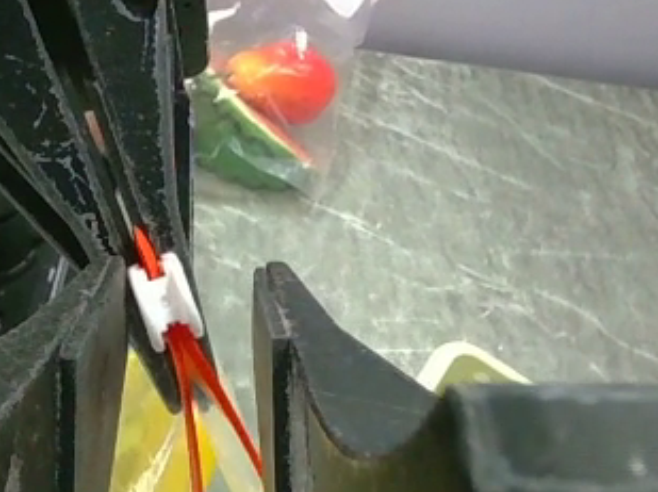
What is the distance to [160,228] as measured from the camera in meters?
0.153

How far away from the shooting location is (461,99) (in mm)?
713

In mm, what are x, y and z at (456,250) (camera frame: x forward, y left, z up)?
(622, -90, -2)

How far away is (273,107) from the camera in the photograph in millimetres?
592

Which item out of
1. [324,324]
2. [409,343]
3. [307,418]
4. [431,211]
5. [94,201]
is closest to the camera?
[307,418]

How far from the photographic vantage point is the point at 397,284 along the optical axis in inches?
23.39

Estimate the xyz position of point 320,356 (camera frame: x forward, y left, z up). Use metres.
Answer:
(0.101, 0.001, -0.013)

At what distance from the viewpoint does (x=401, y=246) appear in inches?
24.19

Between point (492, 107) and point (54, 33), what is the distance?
1.985 ft

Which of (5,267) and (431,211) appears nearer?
(5,267)

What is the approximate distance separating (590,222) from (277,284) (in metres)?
0.565

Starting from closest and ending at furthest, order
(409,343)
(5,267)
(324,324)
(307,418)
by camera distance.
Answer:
(307,418)
(324,324)
(5,267)
(409,343)

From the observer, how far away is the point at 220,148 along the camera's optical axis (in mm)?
579

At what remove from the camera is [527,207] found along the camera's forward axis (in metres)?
0.658

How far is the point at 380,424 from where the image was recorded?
79 millimetres

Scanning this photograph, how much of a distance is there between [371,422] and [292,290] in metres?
0.054

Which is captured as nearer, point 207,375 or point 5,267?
point 207,375

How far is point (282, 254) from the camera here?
0.589m

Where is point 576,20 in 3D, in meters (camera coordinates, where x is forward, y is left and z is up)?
(0.742, -0.213, 0.197)

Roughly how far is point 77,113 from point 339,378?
0.078m

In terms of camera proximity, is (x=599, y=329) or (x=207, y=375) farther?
(x=599, y=329)

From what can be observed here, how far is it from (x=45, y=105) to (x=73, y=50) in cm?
1.2

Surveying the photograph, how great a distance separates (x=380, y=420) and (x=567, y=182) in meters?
0.630
